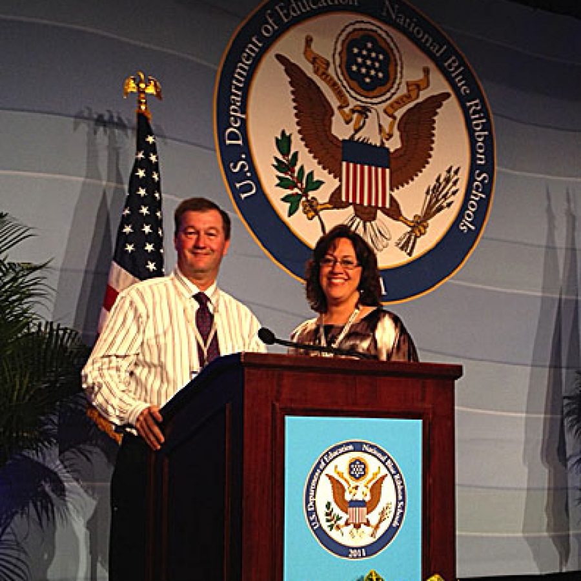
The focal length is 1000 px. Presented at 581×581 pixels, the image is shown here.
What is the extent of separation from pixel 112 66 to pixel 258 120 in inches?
34.0

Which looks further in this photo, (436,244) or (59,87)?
(436,244)

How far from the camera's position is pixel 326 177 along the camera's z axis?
555 centimetres

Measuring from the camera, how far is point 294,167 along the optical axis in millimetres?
5441

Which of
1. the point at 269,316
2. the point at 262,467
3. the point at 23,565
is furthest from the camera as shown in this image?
the point at 269,316

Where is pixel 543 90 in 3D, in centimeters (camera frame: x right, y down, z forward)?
(162, -128, 638)

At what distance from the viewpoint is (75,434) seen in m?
4.47

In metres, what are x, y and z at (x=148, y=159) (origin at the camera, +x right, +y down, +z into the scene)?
(-0.65, -0.60, 4.56)

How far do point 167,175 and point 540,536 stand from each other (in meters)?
3.06

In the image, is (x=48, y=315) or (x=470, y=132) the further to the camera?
(x=470, y=132)

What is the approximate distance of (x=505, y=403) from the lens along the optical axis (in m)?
5.93

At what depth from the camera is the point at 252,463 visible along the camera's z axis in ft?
7.42

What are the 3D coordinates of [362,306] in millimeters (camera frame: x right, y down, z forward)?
(247, 56, 3430)

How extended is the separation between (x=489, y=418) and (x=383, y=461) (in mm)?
3594

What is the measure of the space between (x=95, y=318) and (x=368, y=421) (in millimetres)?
2509

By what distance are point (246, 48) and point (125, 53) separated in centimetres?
73

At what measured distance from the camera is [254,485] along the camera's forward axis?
7.40ft

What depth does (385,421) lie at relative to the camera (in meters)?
2.41

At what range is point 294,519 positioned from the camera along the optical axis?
2291 millimetres

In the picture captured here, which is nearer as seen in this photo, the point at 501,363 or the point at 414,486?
the point at 414,486

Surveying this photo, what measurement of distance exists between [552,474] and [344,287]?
10.3 ft

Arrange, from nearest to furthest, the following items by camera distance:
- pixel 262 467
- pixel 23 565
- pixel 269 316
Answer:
pixel 262 467 → pixel 23 565 → pixel 269 316

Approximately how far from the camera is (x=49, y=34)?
4711 millimetres
